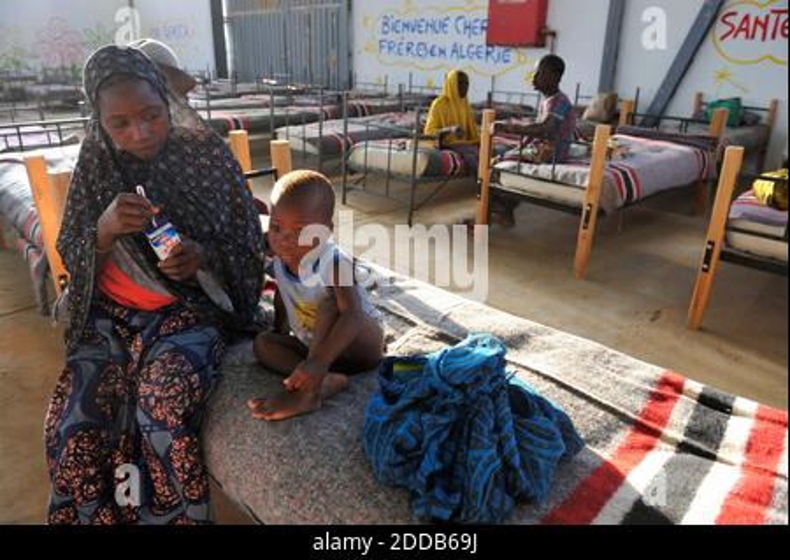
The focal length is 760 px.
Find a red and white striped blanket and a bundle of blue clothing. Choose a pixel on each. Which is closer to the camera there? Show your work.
Red and white striped blanket: pixel (624, 171), depth: about 362.5 cm
Bundle of blue clothing: pixel (464, 434), depth: about 142.2 cm
Compare the depths: 142.2 < 362.5
Closer to the camera: bundle of blue clothing
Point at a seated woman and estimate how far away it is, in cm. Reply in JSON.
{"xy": [144, 302], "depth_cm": 175.0}
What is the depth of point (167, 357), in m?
1.628
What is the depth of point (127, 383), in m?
1.710
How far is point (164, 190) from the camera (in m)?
1.746
